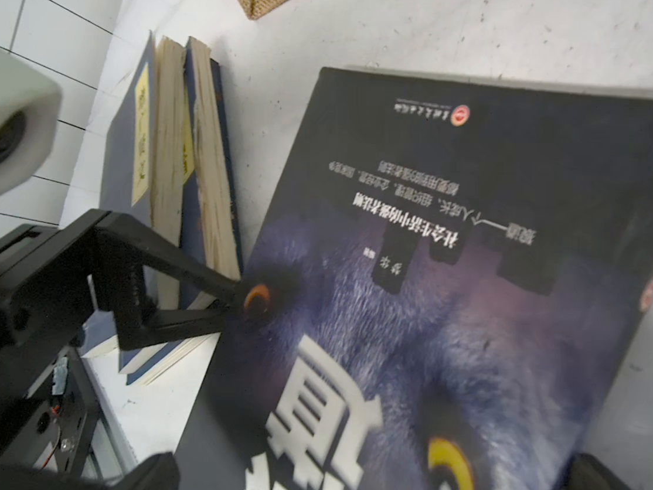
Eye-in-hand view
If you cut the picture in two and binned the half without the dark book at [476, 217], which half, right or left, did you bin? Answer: left
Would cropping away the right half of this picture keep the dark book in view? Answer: no
